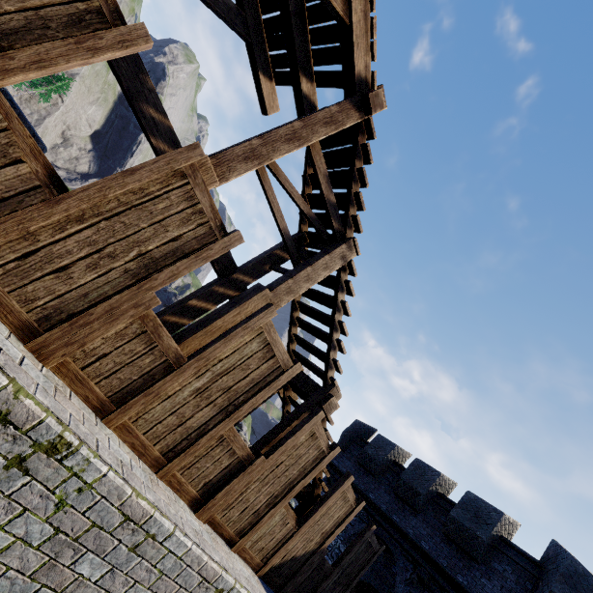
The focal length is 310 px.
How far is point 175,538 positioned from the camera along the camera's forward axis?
3.29 m

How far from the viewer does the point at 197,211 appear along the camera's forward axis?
125 inches

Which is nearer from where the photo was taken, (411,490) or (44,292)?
(44,292)

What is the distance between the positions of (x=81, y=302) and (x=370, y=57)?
5.07 m

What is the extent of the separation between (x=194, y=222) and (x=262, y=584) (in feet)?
18.9

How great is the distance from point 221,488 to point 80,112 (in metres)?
87.7

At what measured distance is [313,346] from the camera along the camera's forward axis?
6.51 metres

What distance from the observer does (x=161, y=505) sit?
327cm

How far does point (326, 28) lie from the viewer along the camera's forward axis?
16.1ft

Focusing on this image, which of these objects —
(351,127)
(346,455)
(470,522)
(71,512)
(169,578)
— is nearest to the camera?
(71,512)

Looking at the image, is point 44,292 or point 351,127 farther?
point 351,127

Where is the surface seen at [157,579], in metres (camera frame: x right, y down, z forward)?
(-1.47, 3.01, 3.30)

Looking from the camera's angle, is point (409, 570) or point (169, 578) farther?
point (409, 570)

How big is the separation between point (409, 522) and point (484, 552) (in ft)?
9.04

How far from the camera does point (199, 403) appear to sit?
379cm

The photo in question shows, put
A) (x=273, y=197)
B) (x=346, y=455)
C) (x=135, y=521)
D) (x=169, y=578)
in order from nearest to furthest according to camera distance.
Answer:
(x=135, y=521) < (x=169, y=578) < (x=273, y=197) < (x=346, y=455)

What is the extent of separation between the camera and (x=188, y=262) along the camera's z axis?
3226 millimetres

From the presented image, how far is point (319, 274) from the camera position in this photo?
5190mm

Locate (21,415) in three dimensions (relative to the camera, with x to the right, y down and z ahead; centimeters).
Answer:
(-202, 87, 227)

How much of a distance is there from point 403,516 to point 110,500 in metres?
13.6

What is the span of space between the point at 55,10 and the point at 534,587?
15.4m

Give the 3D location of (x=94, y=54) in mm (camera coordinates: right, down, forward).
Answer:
(-1601, -1917, 2426)

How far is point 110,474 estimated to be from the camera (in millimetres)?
2754
